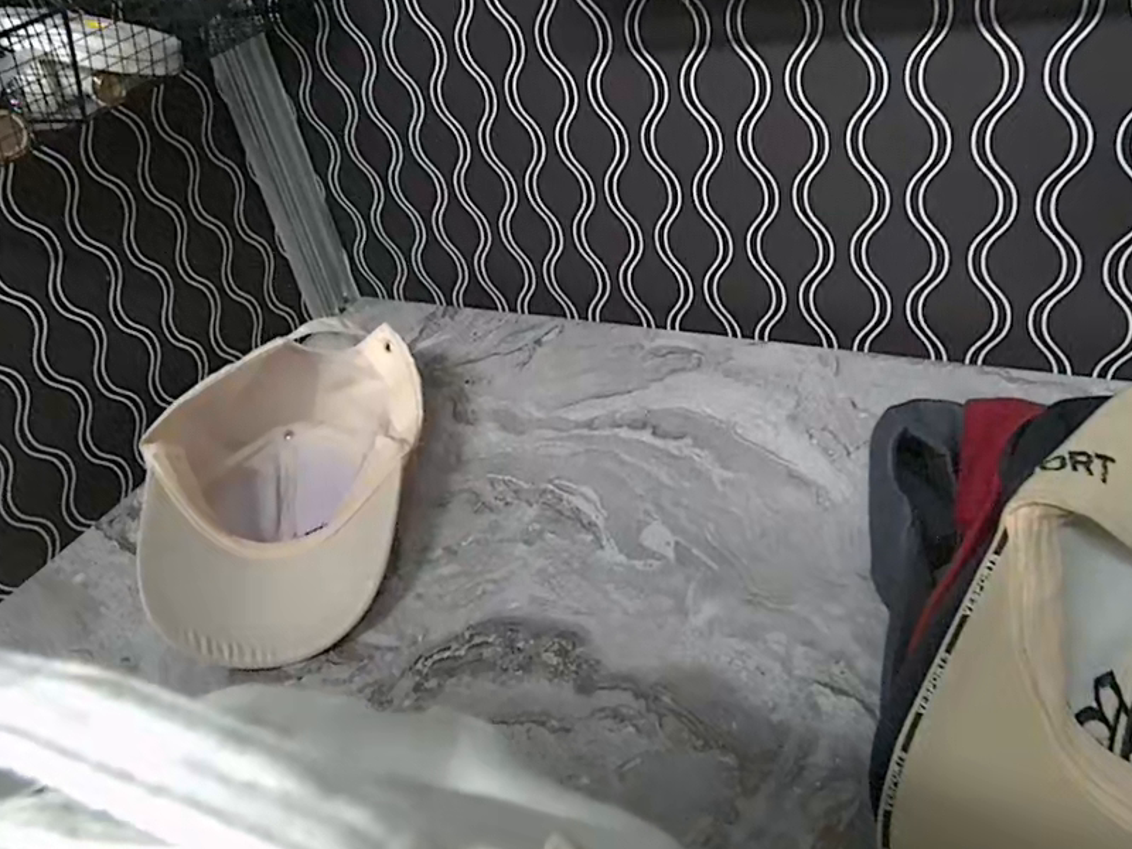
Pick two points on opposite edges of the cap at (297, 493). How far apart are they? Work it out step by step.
Actual size ~ 18.2 cm
Edge pixels: (147, 487), (398, 498)
Apparent size = sqrt((398 - 147)**2 + (498 - 487)**2) = 251 px
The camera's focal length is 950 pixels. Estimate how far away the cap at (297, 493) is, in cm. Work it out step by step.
Depth = focal length * actual size / apparent size = 950 * 18.2 / 251 = 68.9 cm
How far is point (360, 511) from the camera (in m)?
0.656
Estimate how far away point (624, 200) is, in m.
0.810
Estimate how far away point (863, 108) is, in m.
0.657
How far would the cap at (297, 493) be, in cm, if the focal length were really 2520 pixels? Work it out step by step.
Depth = focal length * actual size / apparent size = 2520 * 18.2 / 251 = 182.7 cm
